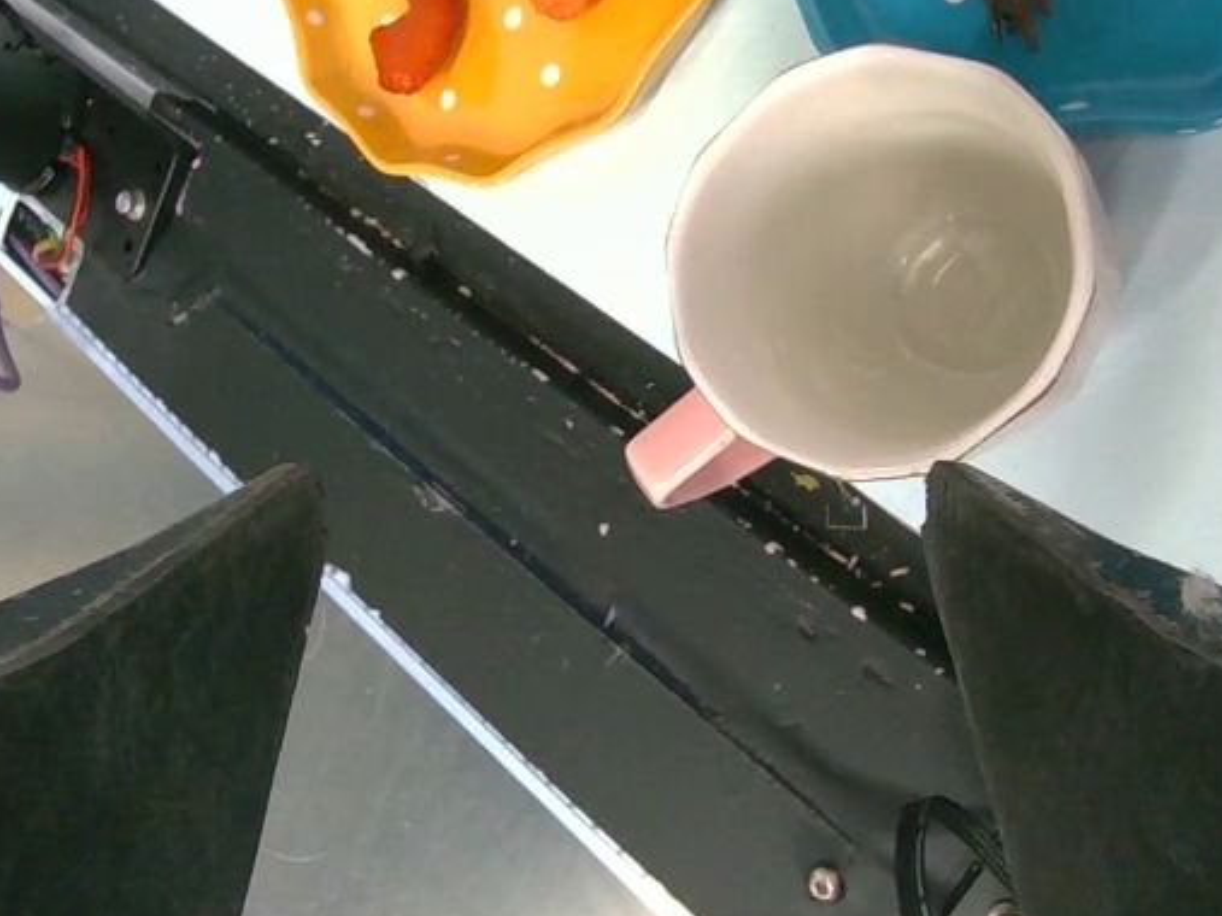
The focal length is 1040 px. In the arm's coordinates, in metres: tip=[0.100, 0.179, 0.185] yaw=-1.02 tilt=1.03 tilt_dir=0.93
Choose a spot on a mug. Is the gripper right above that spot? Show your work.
Mug: pixel (883, 239)
Spot straight below the gripper: (786, 469)
Gap right in the image ~ -0.006 m (measured parallel to the ground, though from here the point appears right of the landing spot)
Gap up in the image ~ 0.057 m
Image right, in the arm's axes = (cos(yaw), sin(yaw)) = (cos(-1.02), sin(-1.02)) = (0.523, -0.852)
Image up, in the arm's axes = (-sin(yaw), cos(yaw)) = (0.852, 0.523)
Move = gap right * image right + gap up * image up = -0.006 * (0.523, -0.852) + 0.057 * (0.852, 0.523) = (0.045, 0.035) m
Goal = tip + move = (0.100, 0.179) + (0.045, 0.035) = (0.145, 0.214) m
Distance to move = sqrt(0.045**2 + 0.035**2) = 0.057 m
Lined up (within 0.02 m)? 0.057 >= 0.02, so no
